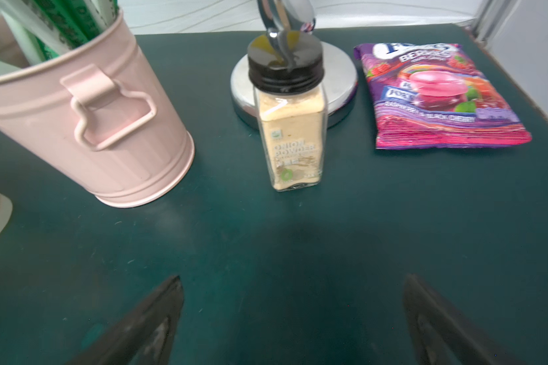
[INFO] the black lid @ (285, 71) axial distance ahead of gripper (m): 0.076
